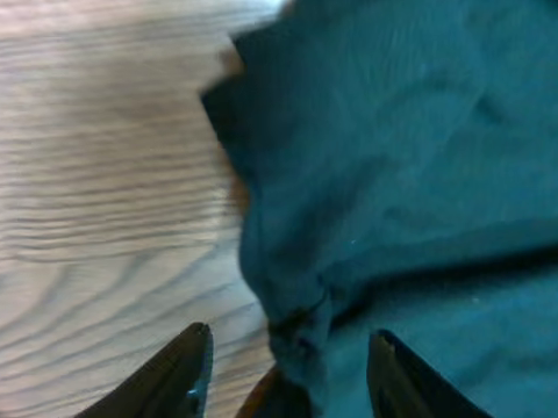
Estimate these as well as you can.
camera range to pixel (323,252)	158 mm
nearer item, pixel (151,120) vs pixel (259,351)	Pixel (151,120)
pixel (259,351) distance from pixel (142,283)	63 mm
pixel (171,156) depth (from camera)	152 mm
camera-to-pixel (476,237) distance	169 mm
